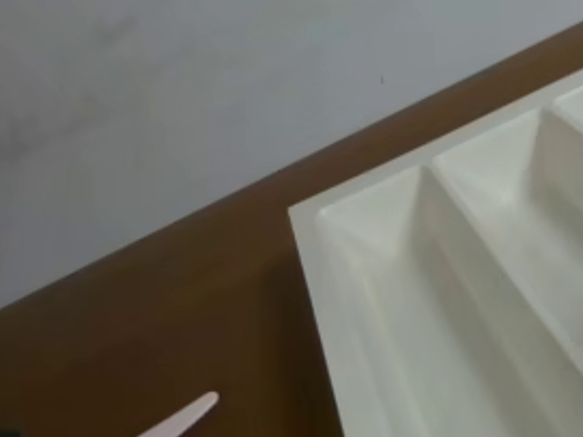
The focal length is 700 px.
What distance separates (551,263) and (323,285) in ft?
0.417

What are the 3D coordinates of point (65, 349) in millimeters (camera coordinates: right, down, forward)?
(-165, 97, 536)

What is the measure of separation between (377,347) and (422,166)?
125 mm

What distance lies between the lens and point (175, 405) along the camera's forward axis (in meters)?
0.422

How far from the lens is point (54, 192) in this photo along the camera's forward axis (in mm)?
619

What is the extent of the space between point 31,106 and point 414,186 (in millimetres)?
336

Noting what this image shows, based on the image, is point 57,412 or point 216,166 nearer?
point 57,412

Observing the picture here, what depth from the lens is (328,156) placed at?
2.024 ft

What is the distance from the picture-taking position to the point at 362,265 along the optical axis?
1.434 ft

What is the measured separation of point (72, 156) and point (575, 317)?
43.7cm

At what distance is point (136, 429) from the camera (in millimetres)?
419

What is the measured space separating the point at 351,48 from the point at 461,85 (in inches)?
4.15

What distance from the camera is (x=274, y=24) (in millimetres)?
587

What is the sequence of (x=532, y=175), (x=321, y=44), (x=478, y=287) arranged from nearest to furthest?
1. (x=478, y=287)
2. (x=532, y=175)
3. (x=321, y=44)

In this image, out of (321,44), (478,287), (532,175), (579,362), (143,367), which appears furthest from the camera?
(321,44)

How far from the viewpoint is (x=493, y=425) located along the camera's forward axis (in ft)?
1.003

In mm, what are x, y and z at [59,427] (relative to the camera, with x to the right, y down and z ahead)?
(-145, 132, 457)

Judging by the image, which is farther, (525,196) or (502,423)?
(525,196)

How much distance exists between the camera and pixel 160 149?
2.022ft

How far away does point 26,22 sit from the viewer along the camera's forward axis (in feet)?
1.854

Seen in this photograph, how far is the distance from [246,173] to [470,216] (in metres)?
0.303

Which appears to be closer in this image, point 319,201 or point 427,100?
point 319,201

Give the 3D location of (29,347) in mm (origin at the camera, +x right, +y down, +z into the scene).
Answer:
(-202, 100, 566)
